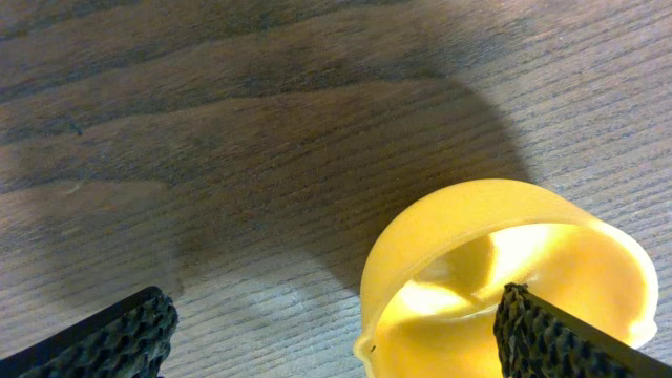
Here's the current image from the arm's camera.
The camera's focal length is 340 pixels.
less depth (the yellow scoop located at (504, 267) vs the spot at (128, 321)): The spot at (128, 321).
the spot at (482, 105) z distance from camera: 3.6 inches.
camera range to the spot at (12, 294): 3.9 inches.
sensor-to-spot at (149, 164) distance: 3.6 inches.
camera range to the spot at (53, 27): 3.2 inches.
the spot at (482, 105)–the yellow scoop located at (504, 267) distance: 1.9 inches.
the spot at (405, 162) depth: 3.8 inches.
